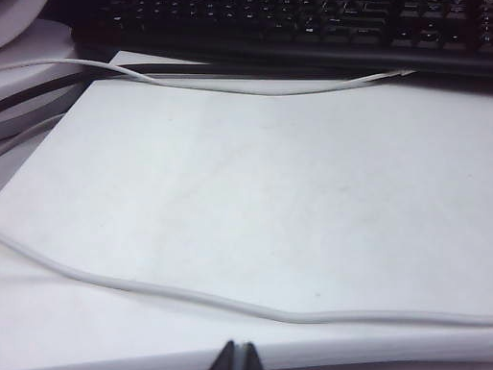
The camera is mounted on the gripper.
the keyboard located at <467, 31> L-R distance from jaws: Right 15.2 centimetres.
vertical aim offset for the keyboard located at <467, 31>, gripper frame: Up 1.1 centimetres.
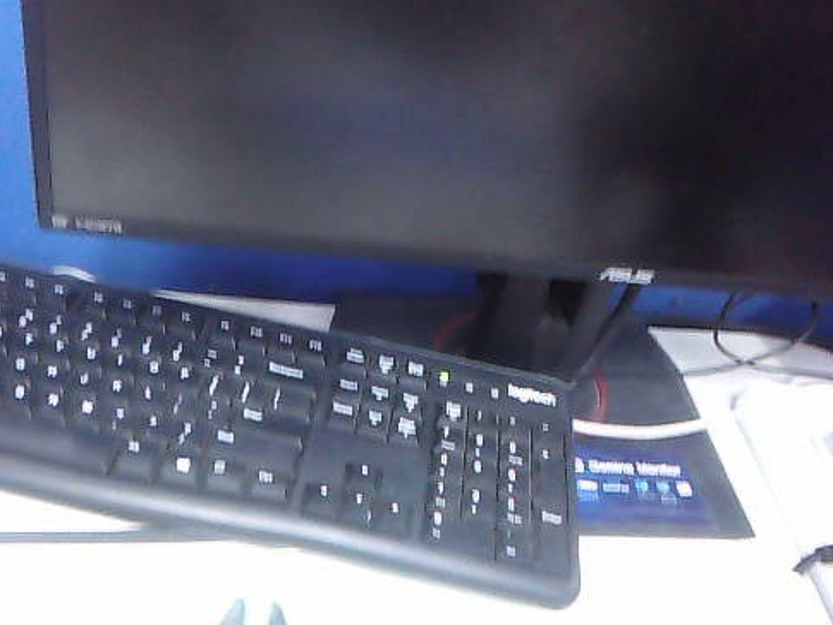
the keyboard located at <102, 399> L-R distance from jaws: Left 12.4 centimetres.
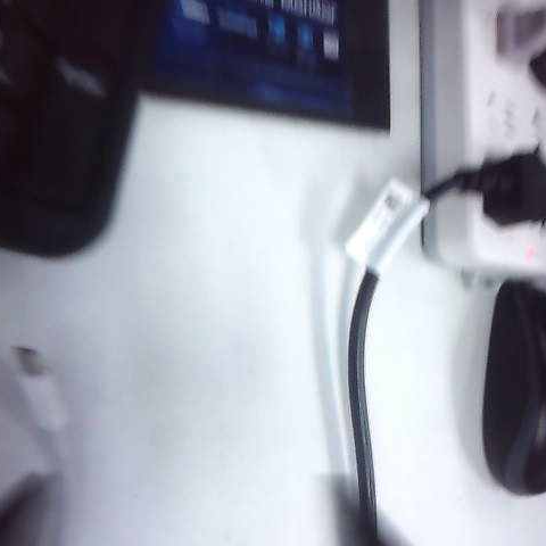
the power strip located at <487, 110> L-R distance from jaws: Right 12.5 centimetres.
